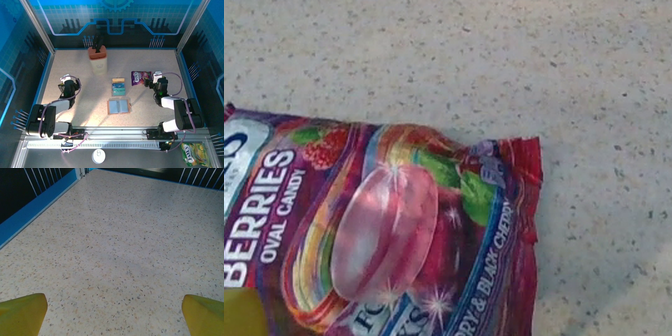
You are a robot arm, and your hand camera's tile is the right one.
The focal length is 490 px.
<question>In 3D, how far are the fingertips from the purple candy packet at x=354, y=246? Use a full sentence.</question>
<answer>The gap between the jaw tips and the purple candy packet at x=354, y=246 is about 0.08 metres.</answer>
